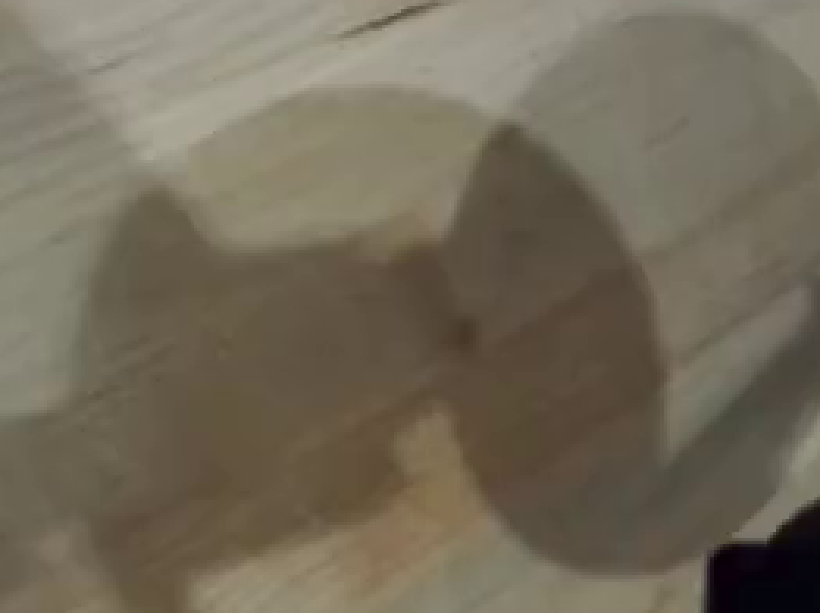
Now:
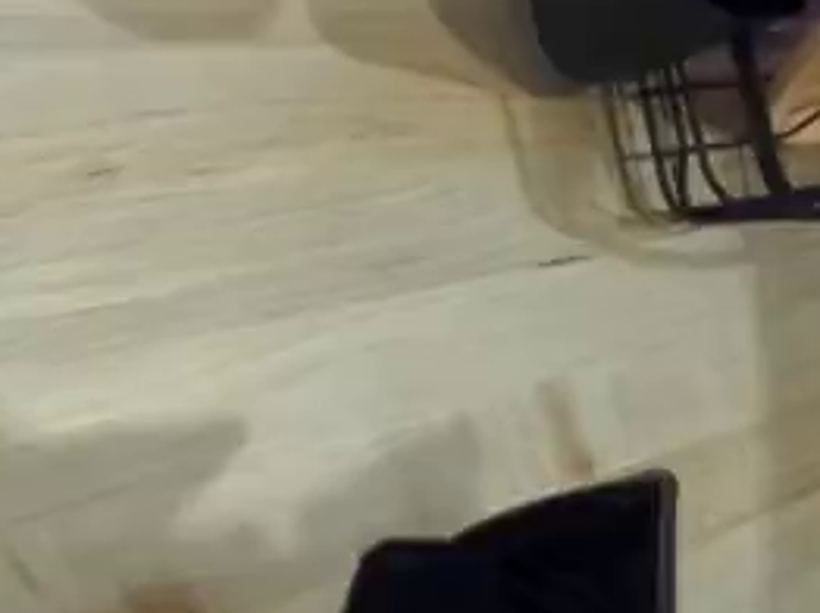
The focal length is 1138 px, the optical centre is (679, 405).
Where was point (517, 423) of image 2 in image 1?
[353, 296]
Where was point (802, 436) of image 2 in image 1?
[776, 217]
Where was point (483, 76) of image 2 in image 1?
out of view
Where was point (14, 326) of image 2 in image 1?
out of view
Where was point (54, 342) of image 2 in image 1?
out of view
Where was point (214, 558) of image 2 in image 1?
out of view
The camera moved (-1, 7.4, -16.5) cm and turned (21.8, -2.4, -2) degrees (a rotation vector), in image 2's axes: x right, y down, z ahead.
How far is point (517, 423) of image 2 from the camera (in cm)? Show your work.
Match in image 1: (353, 296)
Lens distortion: small
With the camera's turn undone = (353, 296) rotated by (-21.8, 2.4, 2) degrees = (390, 726)
Shift in y = 726 - 423 = 303 px
Pixels from centre = 726 - 405 = 321 px
Depth = (focal length * move down - pixels from centre * move ahead) / shift = (1138 * 7.4 - 321 * (-16.5)) / 303 = (8421.2 - (-5296.5)) / 303 = 13717.7 / 303 = 45.3 cm
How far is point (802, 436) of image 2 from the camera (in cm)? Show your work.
Match in image 1: (776, 217)
Lens distortion: small
With the camera's turn undone = (776, 217) rotated by (-21.8, 2.4, 2) degrees = (825, 660)
Shift in y = 660 - 436 = 224 px
Pixels from centre = 660 - 405 = 255 px
Depth = (focal length * move down - pixels from centre * move ahead) / shift = (1138 * 7.4 - 255 * (-16.5)) / 224 = (8421.2 - (-4207.5)) / 224 = 12628.7 / 224 = 56.4 cm
